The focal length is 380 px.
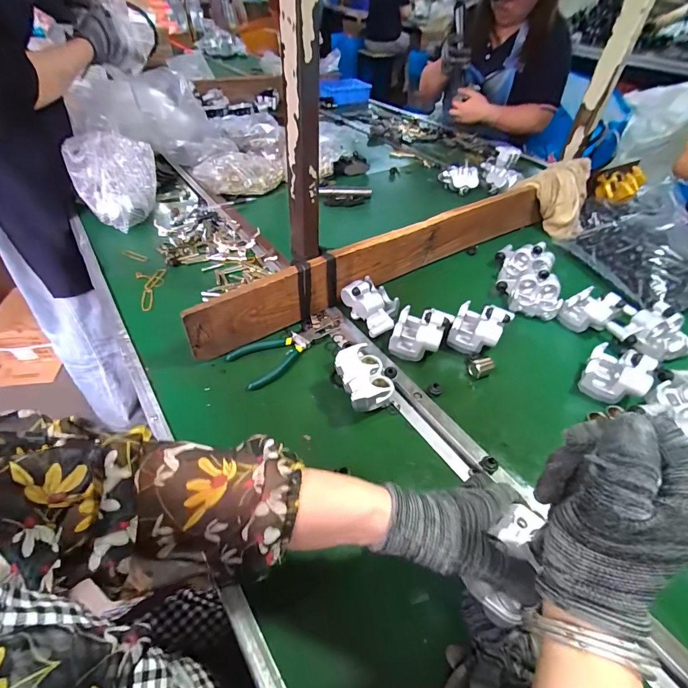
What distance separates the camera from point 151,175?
0.802 m

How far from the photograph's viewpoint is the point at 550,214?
2.667ft

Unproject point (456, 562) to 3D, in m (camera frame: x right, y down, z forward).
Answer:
(0.077, 0.150, 0.263)

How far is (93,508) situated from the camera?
0.247 meters

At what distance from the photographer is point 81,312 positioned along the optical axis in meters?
0.912

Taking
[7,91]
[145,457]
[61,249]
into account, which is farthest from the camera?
[61,249]

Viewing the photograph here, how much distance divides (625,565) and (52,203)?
3.245 feet

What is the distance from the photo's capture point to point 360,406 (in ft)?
1.486

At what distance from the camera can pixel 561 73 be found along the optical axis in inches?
46.16

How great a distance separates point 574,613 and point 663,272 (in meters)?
0.653

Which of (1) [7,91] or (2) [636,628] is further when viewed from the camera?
(1) [7,91]

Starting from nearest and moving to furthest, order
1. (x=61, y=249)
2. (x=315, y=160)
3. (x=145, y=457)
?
(x=145, y=457)
(x=315, y=160)
(x=61, y=249)

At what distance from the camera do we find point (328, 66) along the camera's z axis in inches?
64.13

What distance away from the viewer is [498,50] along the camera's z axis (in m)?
1.212

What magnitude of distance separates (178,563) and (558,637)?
0.257 meters

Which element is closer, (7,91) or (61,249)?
(7,91)

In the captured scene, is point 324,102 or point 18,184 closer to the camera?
point 18,184

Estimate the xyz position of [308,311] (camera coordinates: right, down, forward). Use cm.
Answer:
(-5.5, -5.1, 58.9)

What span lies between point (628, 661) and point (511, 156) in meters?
1.115

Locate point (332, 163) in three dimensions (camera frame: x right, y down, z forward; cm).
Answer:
(-2.9, -46.4, 98.9)

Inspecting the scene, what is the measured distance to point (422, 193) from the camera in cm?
101.1

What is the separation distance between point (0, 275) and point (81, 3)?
1711mm

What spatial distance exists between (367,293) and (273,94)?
1.182 m
